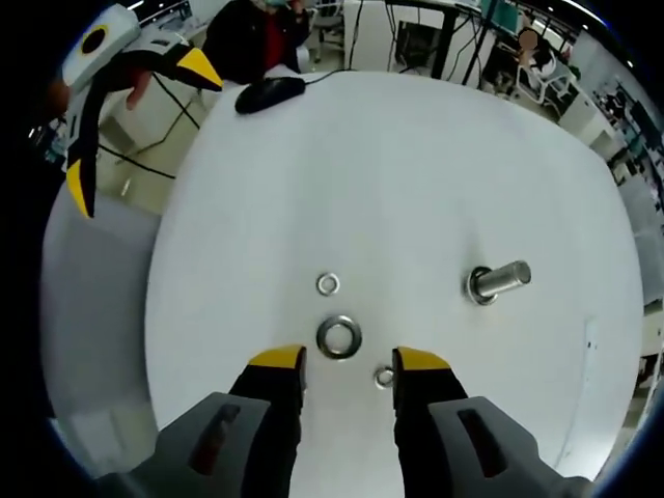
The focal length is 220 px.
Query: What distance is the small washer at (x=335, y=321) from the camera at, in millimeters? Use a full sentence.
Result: From the lens, the small washer at (x=335, y=321) is about 169 millimeters away.
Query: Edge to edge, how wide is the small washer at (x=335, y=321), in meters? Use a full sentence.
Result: To fit around the small washer at (x=335, y=321), the fingers should spread 0.035 meters.
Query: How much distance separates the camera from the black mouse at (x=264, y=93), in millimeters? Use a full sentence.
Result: From where the picture was taken, the black mouse at (x=264, y=93) is about 234 millimeters away.
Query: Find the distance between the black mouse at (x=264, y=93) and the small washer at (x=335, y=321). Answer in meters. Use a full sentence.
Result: The actual distance between the black mouse at (x=264, y=93) and the small washer at (x=335, y=321) is close to 0.302 meters.
